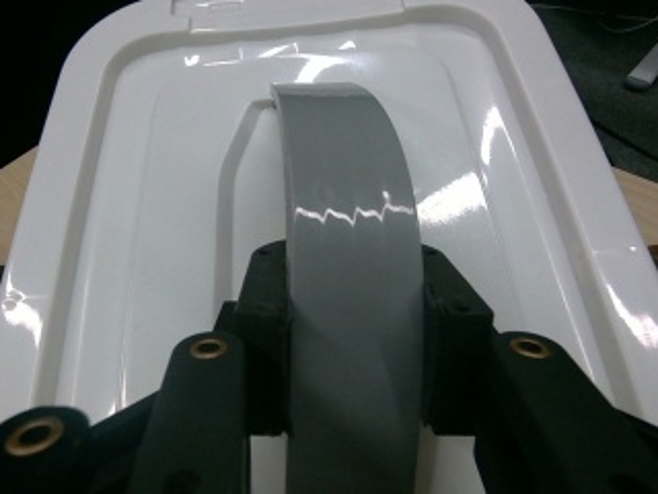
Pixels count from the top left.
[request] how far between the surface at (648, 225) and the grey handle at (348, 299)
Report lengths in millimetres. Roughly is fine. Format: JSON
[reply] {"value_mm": 369}
